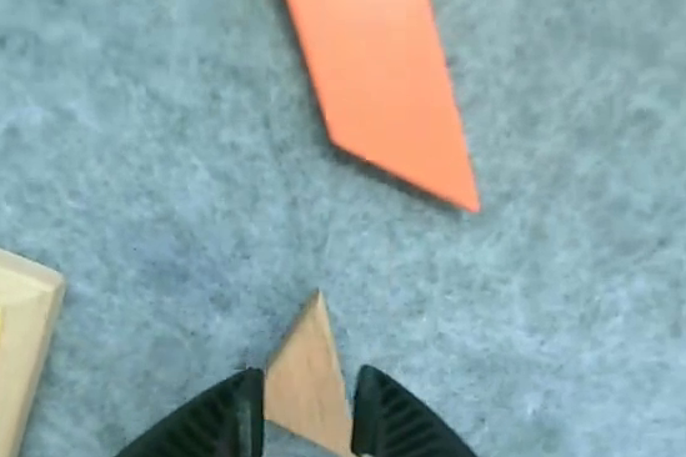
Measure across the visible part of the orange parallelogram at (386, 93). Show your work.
Real span ≈ 2.5 cm
Edges: (323, 109), (449, 78)
Apparent span = √((449 − 323)² + (109 − 78)²) = 130 px
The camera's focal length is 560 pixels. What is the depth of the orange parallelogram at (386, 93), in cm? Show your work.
Distance = focal length × real span ÷ apparent span = 560 × 2.5 ÷ 130 = 10.8 cm
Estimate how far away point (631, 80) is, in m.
0.118
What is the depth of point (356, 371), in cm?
14.3
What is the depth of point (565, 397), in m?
0.145
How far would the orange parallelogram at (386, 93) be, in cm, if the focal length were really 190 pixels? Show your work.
Distance = focal length × real span ÷ apparent span = 190 × 2.5 ÷ 130 = 3.7 cm
